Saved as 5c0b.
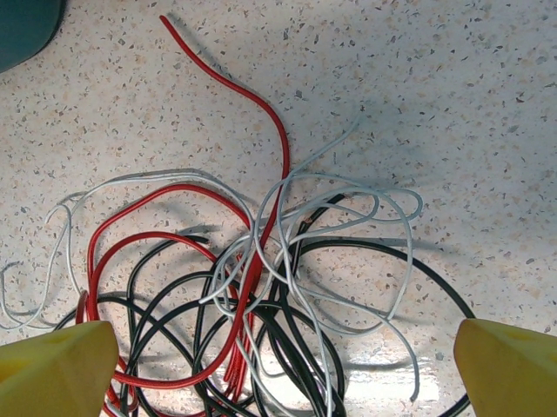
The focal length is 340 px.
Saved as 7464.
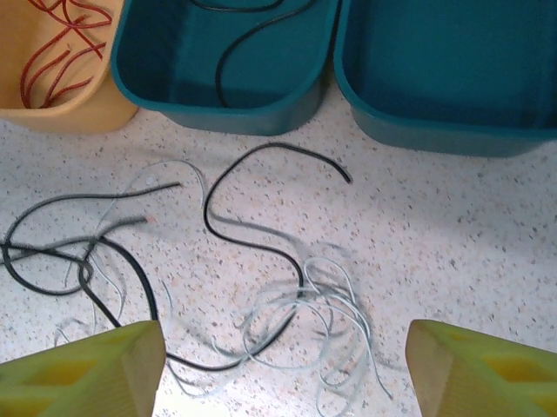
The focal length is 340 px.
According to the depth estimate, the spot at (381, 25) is 28.0 centimeters from the camera.
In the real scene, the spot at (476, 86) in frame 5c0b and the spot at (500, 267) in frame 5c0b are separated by 8.3 centimeters, point to point.
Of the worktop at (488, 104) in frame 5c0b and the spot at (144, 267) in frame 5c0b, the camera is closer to the worktop at (488, 104) in frame 5c0b.
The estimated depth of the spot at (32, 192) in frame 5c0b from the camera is 21.5 centimeters.
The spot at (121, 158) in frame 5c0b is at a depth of 19.8 centimeters.
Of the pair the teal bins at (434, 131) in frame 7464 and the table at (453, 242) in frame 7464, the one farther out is the table.
